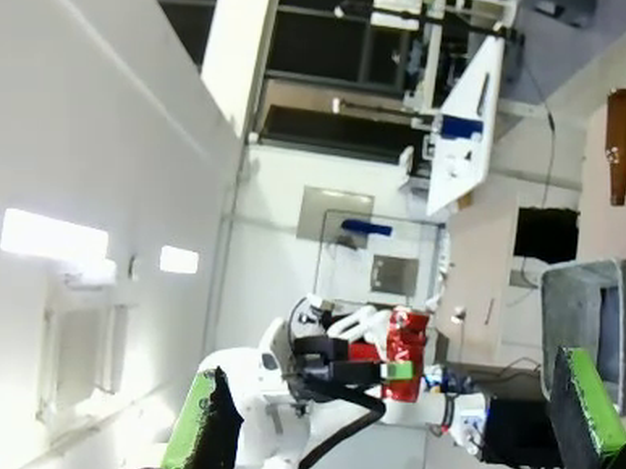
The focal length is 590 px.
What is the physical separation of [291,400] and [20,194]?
69.54 inches

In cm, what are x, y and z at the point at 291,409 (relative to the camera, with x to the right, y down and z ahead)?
(-3.4, 25.8, 84.6)

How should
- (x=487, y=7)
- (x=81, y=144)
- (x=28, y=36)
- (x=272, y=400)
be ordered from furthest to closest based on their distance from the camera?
(x=487, y=7) → (x=81, y=144) → (x=28, y=36) → (x=272, y=400)

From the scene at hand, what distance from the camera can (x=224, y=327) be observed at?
17.856ft

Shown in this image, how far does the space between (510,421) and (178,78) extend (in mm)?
3067

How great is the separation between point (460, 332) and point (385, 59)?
3591 millimetres

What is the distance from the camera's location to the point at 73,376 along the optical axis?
8.702ft

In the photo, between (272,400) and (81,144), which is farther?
(81,144)

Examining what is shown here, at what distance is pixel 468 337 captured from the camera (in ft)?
7.391

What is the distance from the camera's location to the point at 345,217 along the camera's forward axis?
220.55 inches

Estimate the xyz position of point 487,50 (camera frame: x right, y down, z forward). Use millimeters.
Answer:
(617, -662, 1986)

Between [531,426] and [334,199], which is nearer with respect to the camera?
[531,426]

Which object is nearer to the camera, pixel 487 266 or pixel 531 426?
pixel 531 426

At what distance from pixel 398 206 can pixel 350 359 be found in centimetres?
490.6

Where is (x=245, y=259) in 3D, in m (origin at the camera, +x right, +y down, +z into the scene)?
(-0.642, 0.235, 5.538)

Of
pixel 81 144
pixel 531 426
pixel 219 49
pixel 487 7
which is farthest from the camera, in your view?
pixel 219 49

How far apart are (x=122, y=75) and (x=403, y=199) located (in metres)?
3.311

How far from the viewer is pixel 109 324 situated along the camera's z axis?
120.39 inches

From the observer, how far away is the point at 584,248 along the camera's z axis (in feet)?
3.385

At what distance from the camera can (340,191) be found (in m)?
5.622

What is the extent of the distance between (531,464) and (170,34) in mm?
3179

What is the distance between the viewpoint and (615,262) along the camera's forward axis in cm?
68.5

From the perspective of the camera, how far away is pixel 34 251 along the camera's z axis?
7.462 ft
